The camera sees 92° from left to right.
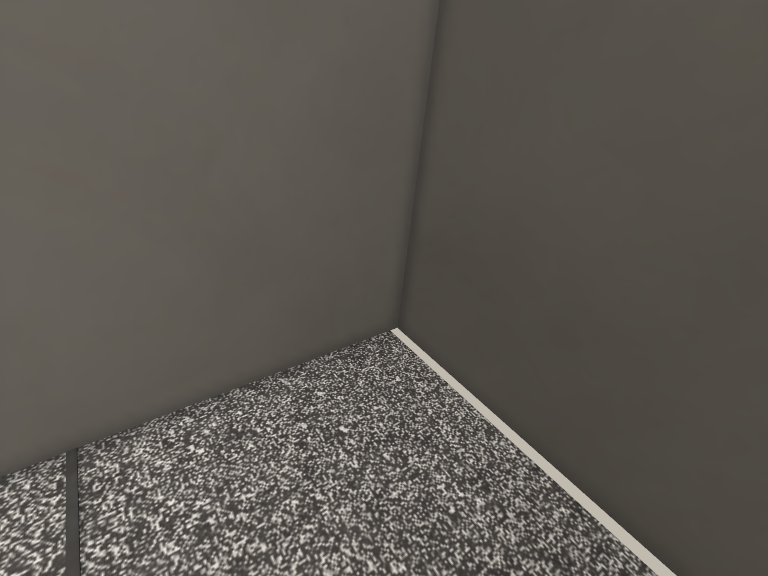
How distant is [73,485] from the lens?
1.682 ft

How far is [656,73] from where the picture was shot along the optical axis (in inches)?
14.73

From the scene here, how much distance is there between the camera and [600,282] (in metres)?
0.470

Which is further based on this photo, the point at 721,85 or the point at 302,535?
the point at 302,535

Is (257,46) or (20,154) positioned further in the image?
(257,46)

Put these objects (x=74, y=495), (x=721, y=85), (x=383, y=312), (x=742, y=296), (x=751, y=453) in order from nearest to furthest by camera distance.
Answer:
1. (x=721, y=85)
2. (x=742, y=296)
3. (x=751, y=453)
4. (x=74, y=495)
5. (x=383, y=312)

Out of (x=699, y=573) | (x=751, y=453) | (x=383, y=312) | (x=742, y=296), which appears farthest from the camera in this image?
(x=383, y=312)

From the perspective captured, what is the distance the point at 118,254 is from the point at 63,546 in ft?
1.196

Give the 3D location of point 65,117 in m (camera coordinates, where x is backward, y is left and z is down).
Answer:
(-0.386, 0.333, -0.178)

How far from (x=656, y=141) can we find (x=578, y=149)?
3.24 inches

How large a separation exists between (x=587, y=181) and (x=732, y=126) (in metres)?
0.135

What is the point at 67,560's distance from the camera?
439 mm

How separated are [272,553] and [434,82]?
0.726m

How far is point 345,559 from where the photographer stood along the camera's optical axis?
1.531 ft

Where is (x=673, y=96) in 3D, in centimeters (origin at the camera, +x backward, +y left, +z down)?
(-36.8, -28.8, -19.1)

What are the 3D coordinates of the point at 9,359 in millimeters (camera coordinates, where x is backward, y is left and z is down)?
(-457, 463, 88)

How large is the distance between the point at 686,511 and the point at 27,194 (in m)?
0.842

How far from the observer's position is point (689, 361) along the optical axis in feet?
1.350

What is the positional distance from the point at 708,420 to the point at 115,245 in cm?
73.0

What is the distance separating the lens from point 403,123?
0.630m

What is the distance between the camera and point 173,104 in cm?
43.4

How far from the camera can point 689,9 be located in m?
0.343

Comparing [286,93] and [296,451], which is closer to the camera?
[286,93]
